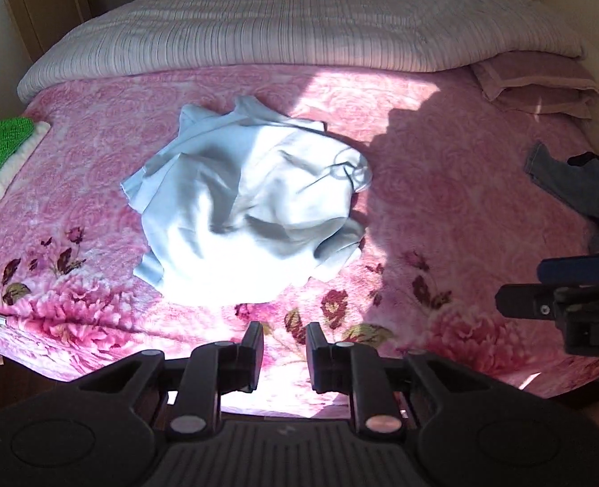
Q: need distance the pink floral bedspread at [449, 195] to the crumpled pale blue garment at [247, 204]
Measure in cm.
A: 38.7
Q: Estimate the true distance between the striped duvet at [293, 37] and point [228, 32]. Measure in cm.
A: 17.7
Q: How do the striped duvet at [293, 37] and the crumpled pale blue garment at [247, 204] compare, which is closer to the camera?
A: crumpled pale blue garment
